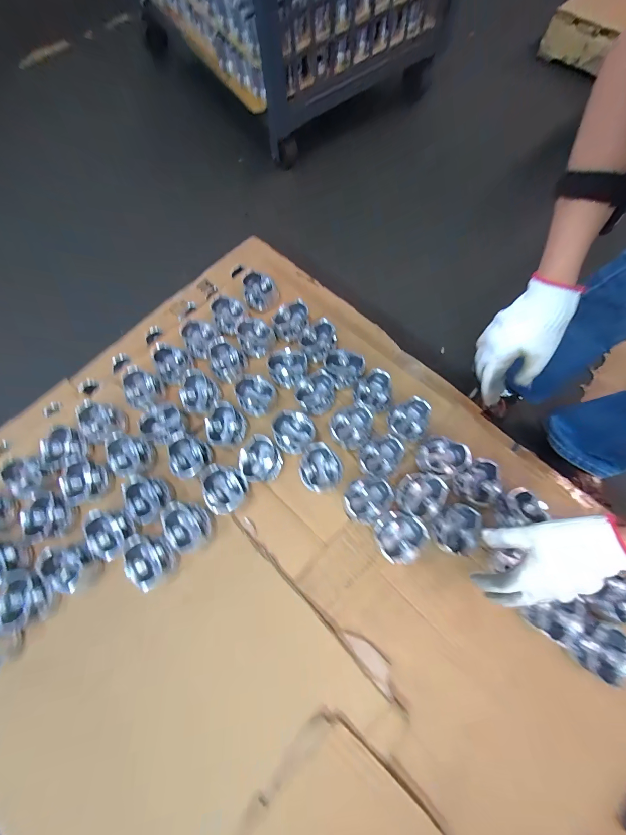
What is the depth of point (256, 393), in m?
0.57
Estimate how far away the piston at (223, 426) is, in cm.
57.9
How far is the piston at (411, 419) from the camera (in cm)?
55.6
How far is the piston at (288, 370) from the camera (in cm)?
61.1
